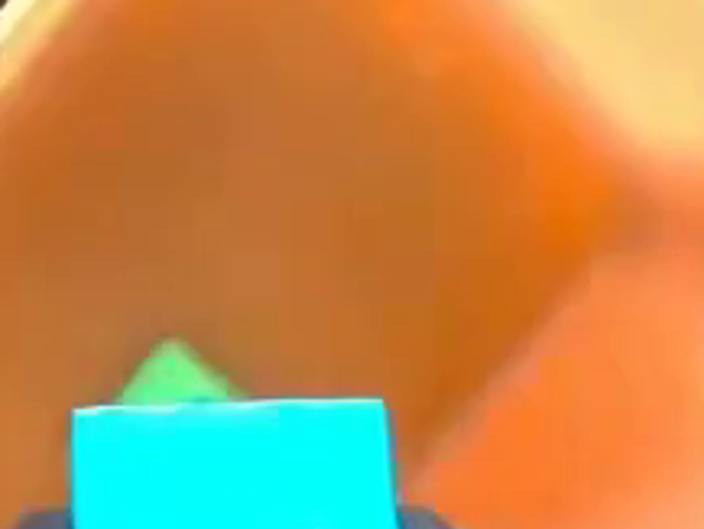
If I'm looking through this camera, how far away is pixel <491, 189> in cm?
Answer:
Roughly 21.4 cm.
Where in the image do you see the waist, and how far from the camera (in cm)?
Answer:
Not in this picture.
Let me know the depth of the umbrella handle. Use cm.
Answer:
No umbrella handle visible.
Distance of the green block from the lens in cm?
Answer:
Roughly 19.8 cm.
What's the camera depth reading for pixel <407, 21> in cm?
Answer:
Roughly 20.3 cm.
